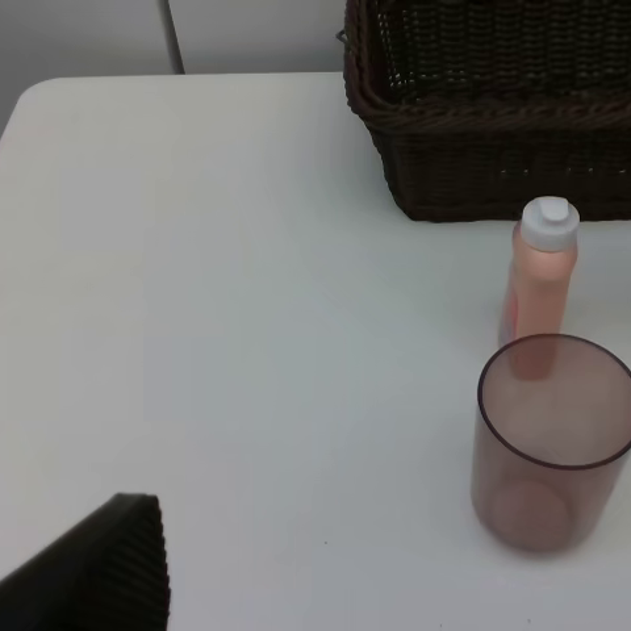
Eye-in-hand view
What's the approach distance from the fingertips to the dark brown wicker basket located at (630, 108)? Give it in centimeters.
36.6cm.
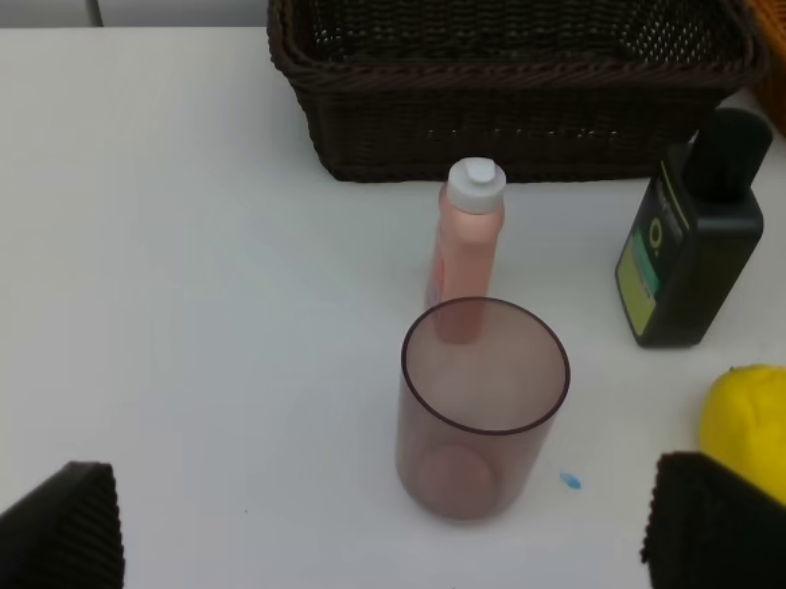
What's the approach distance from the fingertips to the lemon located at (742, 433)? Give it in centimeters.
21.9cm.
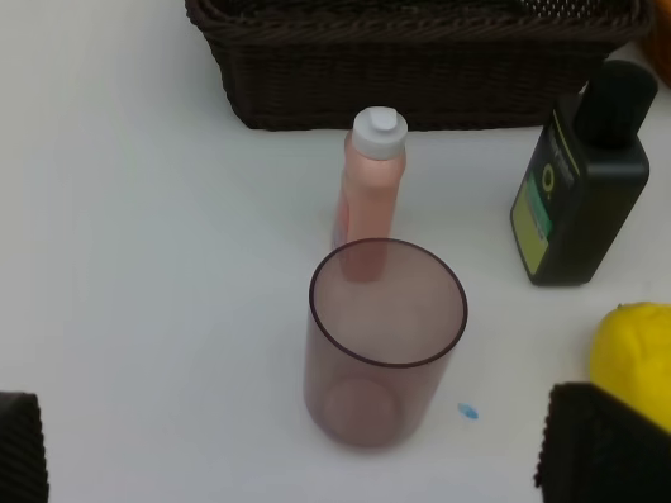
What's the approach distance from the fingertips to the pink bottle located at (376, 138)? Give it in centimeters.
27.0cm.
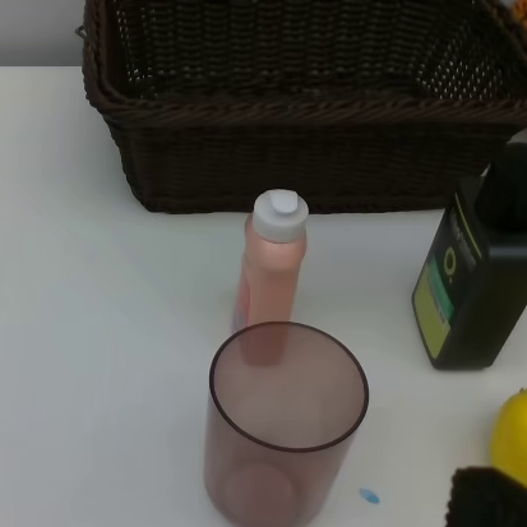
What's the approach distance from the fingertips to the pink bottle located at (274, 227)? Give it in centimeters.
27.5cm.
